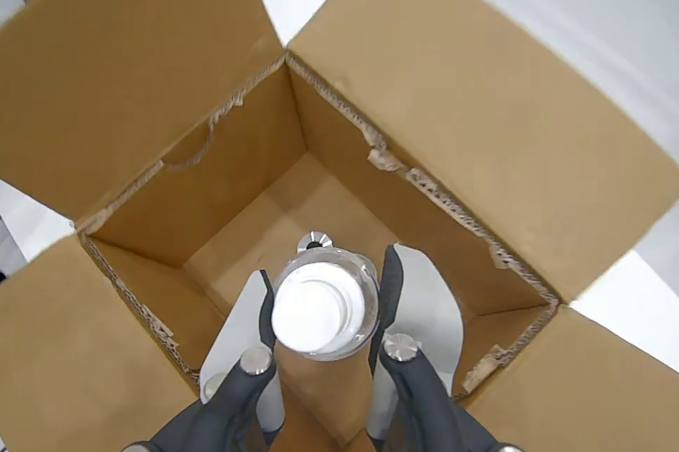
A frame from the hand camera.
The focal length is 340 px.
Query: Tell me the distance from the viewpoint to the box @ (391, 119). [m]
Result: 0.268 metres.
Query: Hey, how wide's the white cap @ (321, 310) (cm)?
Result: 2.5 centimetres.
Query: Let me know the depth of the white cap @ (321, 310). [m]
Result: 0.091 metres.
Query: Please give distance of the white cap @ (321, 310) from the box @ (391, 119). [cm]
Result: 22.0 centimetres.
